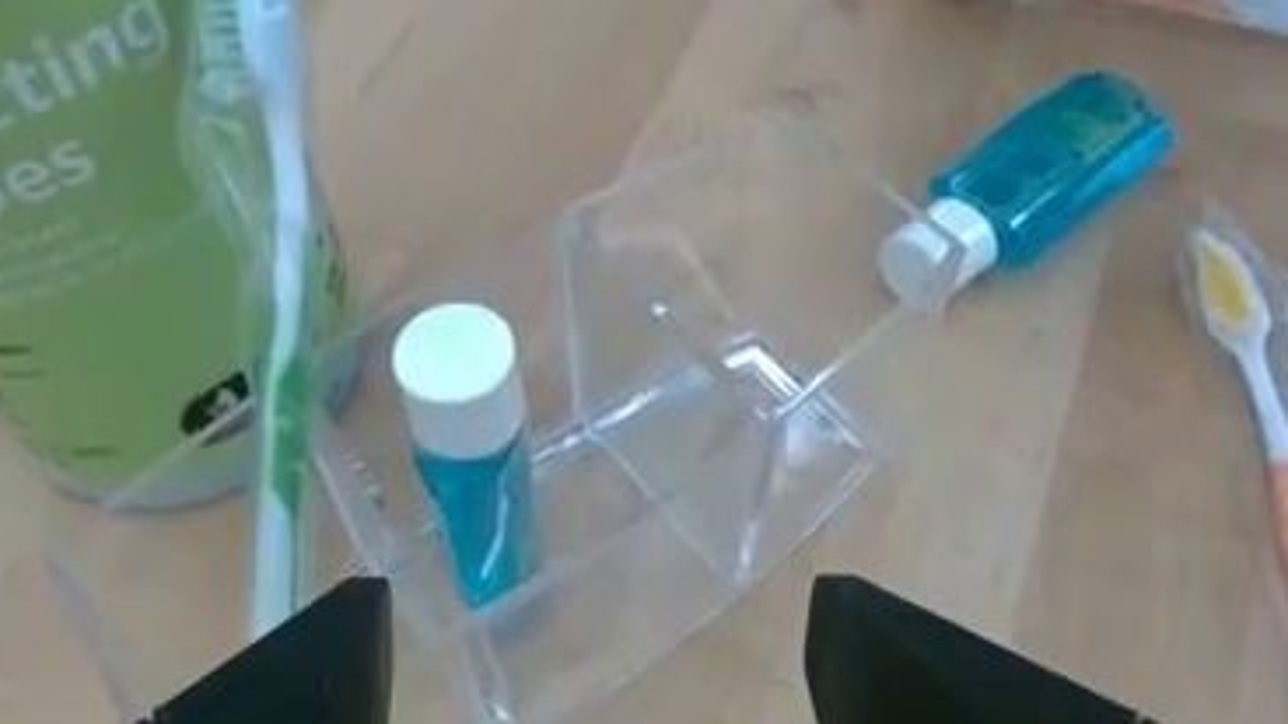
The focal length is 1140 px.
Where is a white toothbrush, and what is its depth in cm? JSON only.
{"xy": [278, 232], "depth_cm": 19.8}
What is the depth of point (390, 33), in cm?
39.9
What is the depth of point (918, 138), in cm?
34.3
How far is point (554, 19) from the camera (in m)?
0.392
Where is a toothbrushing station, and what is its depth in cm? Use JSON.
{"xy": [673, 459], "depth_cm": 29.3}
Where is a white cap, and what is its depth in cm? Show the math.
Pixel: (460, 365)
Endpoints: (444, 304), (470, 452)
Span in the image = √((470 − 444)² + (452 − 304)²) = 150 px
True span ≈ 2.7 cm
Depth = focal length × true span ÷ span in the image = 1140 × 2.7 ÷ 150 = 20.5 cm
